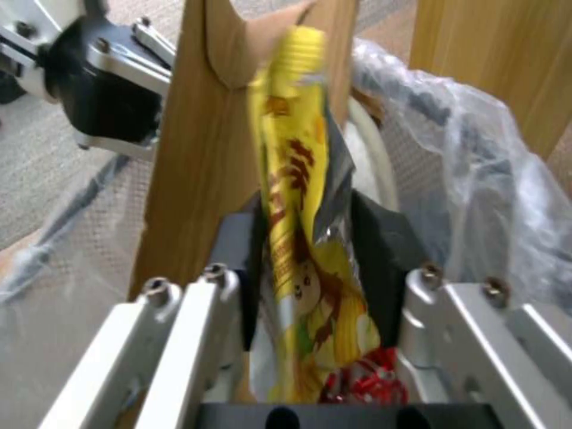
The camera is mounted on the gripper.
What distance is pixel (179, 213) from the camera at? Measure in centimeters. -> 12.5
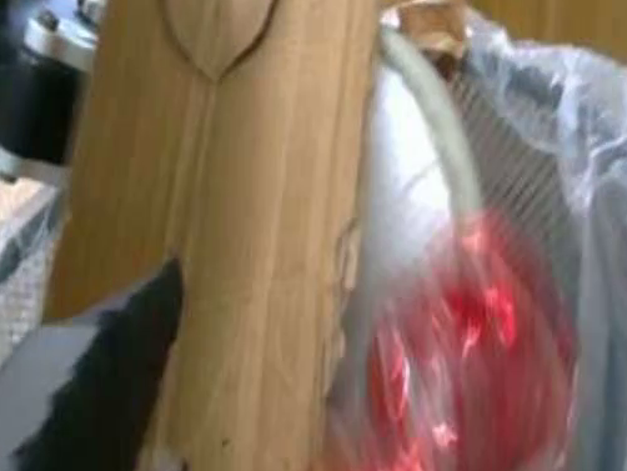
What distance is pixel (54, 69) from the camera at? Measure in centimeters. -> 17.8
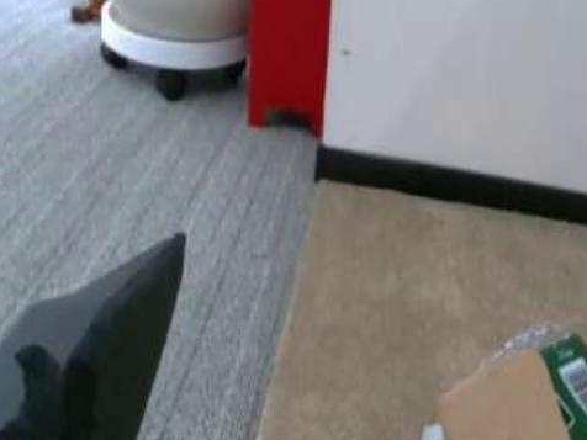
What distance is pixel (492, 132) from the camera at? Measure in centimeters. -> 105.1
